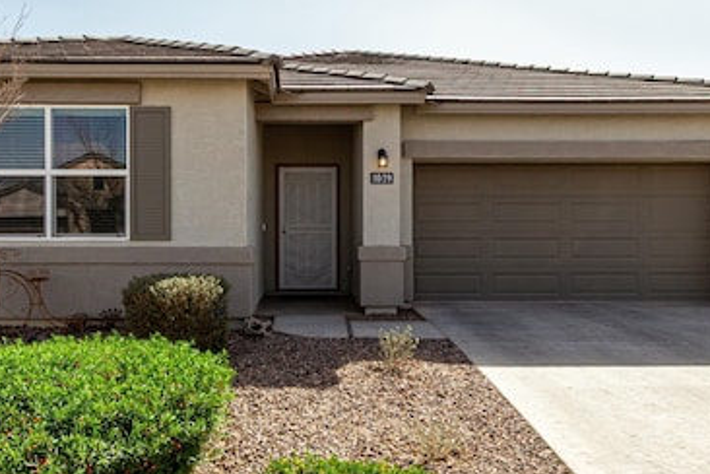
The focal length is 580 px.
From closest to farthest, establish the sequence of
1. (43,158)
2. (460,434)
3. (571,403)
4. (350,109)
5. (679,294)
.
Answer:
(460,434) < (571,403) < (43,158) < (350,109) < (679,294)

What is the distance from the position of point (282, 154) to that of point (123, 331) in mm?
4954

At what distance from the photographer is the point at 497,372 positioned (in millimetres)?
5799

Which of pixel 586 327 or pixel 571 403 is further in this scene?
pixel 586 327

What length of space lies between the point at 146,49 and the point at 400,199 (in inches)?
170

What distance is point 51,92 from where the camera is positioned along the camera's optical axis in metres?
6.90

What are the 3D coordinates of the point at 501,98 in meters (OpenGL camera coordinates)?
(2.31, 2.23, -9.65)

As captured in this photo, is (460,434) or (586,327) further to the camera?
(586,327)

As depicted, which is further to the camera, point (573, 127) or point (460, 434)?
point (573, 127)

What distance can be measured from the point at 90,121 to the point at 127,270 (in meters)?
1.95

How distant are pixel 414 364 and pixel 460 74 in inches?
292

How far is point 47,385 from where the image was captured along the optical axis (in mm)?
2646

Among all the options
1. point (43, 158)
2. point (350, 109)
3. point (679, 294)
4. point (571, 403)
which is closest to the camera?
point (571, 403)

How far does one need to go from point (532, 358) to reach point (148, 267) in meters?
4.62

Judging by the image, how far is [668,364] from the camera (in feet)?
20.6

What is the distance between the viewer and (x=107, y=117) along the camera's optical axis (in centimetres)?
714

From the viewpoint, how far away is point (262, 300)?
9991 millimetres

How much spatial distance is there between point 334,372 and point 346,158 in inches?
227

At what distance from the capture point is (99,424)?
93.3 inches

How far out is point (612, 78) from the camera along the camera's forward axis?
1113 cm

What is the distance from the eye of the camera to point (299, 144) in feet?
34.9

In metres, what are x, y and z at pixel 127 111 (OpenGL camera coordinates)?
(-2.89, 1.58, -7.12)

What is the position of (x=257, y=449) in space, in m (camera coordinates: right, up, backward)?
(-0.64, -1.37, -3.71)
